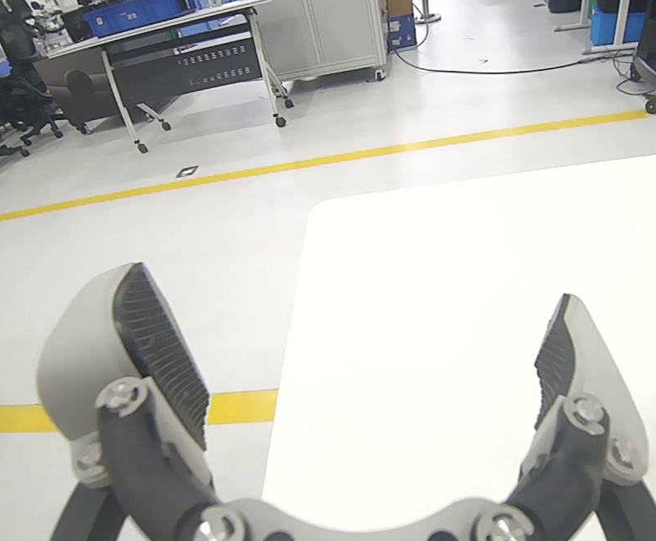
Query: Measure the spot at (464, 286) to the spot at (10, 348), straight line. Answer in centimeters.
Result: They're about 200.0 cm apart.
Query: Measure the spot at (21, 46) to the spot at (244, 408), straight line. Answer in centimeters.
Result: They're about 402.1 cm apart.
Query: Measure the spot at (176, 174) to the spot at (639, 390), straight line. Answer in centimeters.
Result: They're about 265.4 cm apart.
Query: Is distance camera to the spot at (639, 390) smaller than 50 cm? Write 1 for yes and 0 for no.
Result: 1
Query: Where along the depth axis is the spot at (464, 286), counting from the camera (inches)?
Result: Maybe 14.4 in.
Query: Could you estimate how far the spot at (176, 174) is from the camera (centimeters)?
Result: Maybe 254.4 cm.
